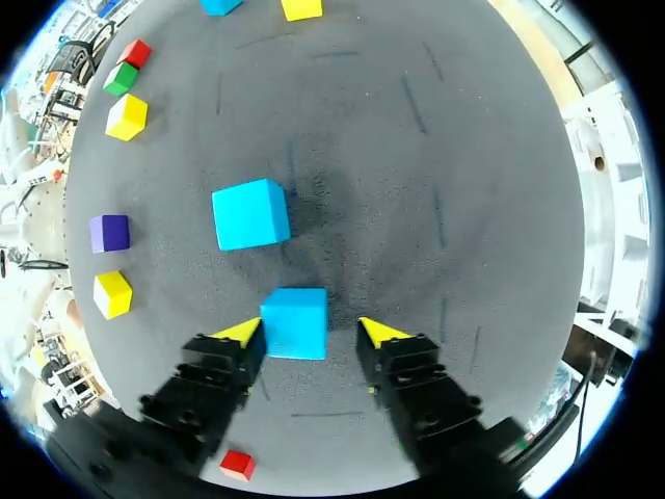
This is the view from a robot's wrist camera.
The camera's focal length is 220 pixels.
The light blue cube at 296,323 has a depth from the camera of 3.6 inches.
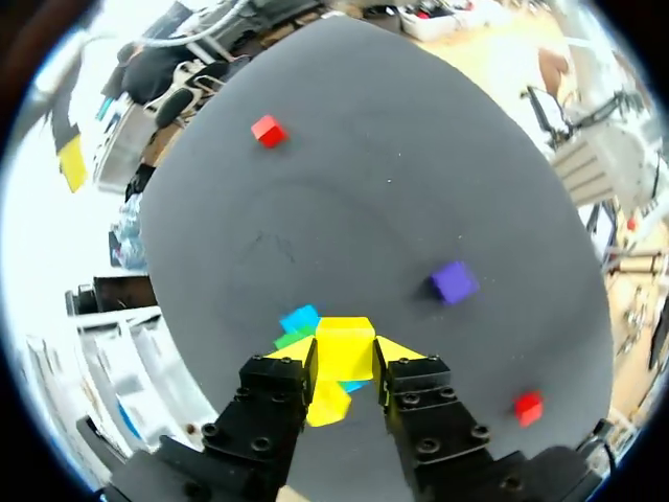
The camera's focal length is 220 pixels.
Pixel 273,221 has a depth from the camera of 10.2 inches.
